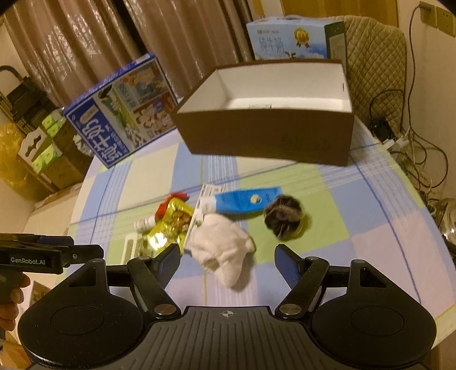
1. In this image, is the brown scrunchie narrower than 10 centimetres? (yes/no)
Yes
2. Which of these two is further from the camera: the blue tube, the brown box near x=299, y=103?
brown box
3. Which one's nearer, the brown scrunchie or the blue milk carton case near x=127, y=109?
brown scrunchie
